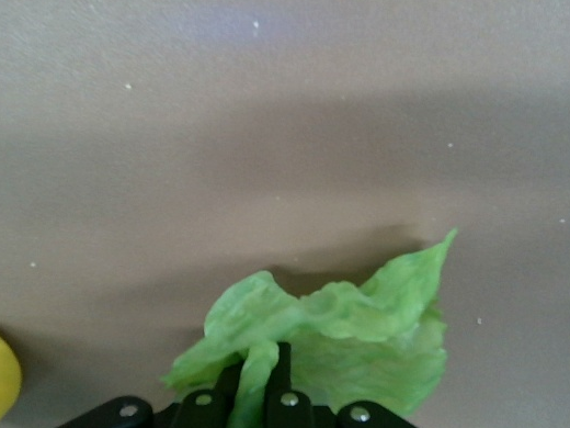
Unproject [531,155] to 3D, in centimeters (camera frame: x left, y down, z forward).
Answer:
(-8.1, -1.9, 13.8)

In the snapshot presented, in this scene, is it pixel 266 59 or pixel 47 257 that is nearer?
pixel 266 59

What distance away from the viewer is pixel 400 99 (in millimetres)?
134

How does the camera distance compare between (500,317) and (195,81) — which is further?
(500,317)

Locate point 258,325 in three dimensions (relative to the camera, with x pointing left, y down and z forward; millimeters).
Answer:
(9, 37, 140)

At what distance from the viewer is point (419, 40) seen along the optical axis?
0.129 meters

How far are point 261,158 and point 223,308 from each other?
0.172 feet

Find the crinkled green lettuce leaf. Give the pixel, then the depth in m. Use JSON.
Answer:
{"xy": [352, 328], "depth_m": 0.143}

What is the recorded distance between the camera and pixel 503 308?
156mm

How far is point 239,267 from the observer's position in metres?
0.152

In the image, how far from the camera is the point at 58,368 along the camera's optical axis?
16.8 cm

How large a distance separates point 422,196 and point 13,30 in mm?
140

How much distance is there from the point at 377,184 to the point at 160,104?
7.5 centimetres

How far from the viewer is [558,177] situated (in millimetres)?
140

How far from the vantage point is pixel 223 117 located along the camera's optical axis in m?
0.137

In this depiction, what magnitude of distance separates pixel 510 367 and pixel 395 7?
0.139m

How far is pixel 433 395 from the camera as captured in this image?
16.7cm
